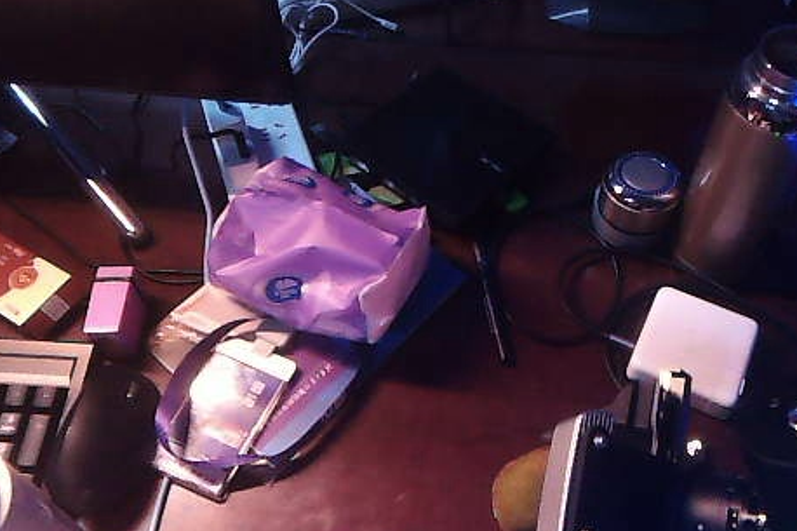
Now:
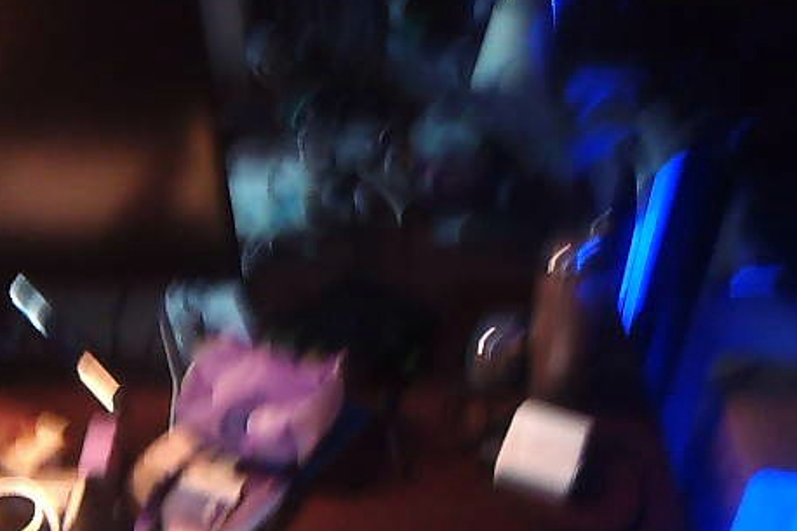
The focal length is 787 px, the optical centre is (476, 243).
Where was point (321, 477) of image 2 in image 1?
[397, 354]
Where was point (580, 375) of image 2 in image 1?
[756, 244]
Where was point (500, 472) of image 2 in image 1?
[634, 374]
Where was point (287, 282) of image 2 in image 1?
[358, 69]
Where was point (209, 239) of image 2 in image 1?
[238, 27]
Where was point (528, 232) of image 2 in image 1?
[682, 11]
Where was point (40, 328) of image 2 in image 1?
[43, 121]
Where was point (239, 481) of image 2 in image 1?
[292, 354]
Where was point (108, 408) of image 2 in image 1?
[129, 236]
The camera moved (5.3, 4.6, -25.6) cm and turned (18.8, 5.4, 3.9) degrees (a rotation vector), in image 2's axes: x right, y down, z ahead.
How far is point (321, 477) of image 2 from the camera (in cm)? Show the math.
Same point in image 1: (397, 354)
Lens distortion: small
With the camera's turn undone = (397, 354) rotated by (-18.8, -5.4, -3.9) degrees = (326, 654)
Shift in y = 654 − 477 = 177 px
Pixels from centre = 654 − 243 = 411 px
Depth = (focal length × move down − pixels from centre × move ahead) ÷ shift = (787 × 4.6 − 411 × (-25.6)) ÷ 177 = (3620.2 − (-10521.6)) ÷ 177 = 14141.8 ÷ 177 = 79.9 cm
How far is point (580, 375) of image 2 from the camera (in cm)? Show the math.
Same point in image 1: (756, 244)
Lens distortion: small
With the camera's turn undone = (756, 244) rotated by (-18.8, -5.4, -3.9) degrees = (695, 490)
Shift in x = 695 − 580 = 115 px
Pixels from centre = 695 − 476 = 219 px
Depth = (focal length × move right − pixels from centre × move ahead) ÷ shift = (787 × 5.3 − 219 × (-25.6)) ÷ 115 = (4171.1 − (-5606.4)) ÷ 115 = 9777.5 ÷ 115 = 85.0 cm
